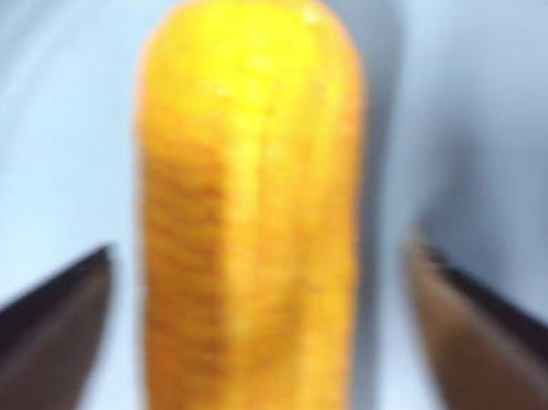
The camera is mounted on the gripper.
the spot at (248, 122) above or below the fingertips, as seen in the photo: above
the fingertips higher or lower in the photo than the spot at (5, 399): higher
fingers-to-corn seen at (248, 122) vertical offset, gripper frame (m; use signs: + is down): -0.04
